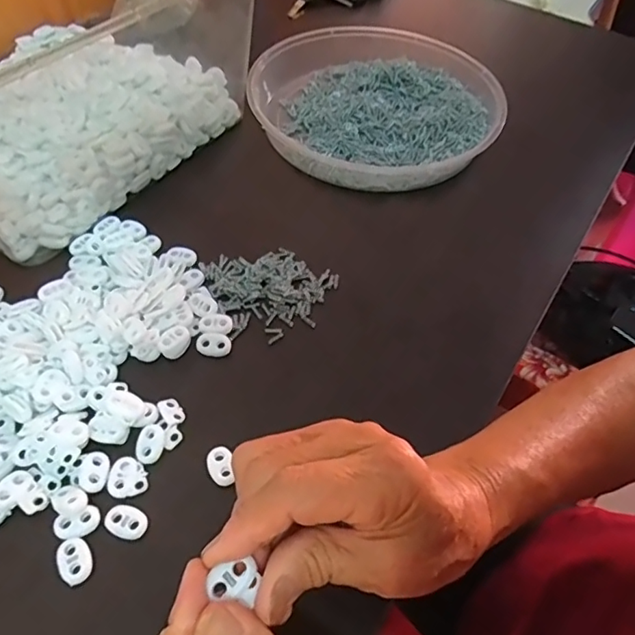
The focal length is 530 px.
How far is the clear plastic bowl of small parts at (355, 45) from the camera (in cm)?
50.4
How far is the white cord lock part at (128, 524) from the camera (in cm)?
28.3
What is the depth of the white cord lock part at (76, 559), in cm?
26.9
